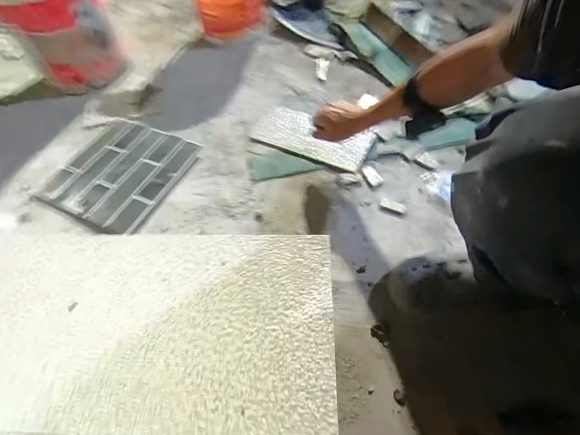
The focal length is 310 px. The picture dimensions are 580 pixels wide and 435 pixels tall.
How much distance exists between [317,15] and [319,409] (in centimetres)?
117.8

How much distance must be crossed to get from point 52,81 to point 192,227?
737mm

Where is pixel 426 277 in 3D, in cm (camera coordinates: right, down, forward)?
(23.6, 10.5, 53.5)

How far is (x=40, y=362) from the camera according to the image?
440 mm

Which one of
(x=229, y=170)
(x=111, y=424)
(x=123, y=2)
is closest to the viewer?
(x=111, y=424)

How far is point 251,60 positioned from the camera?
997 millimetres

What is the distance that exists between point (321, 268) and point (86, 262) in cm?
40.2

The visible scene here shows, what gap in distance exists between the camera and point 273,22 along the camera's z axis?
1110mm

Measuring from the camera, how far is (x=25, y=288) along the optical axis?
1.672 feet

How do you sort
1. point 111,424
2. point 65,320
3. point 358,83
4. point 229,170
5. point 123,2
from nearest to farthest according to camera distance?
point 111,424 < point 65,320 < point 229,170 < point 358,83 < point 123,2

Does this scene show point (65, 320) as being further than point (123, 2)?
No

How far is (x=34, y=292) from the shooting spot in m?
0.506

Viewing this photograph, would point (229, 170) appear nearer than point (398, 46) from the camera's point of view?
Yes

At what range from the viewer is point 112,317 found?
0.471m

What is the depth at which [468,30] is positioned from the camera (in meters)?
1.050

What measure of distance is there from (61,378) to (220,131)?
62.2 cm

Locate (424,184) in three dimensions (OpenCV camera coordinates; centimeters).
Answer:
(30.6, -7.5, 70.4)

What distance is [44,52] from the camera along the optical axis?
876 millimetres

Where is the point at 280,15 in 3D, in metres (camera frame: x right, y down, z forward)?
(-0.036, -0.728, 1.111)

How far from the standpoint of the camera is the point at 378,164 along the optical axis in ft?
2.416

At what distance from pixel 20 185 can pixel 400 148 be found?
94.0 cm

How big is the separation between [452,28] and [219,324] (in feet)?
3.941

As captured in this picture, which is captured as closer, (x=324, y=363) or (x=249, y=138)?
(x=324, y=363)
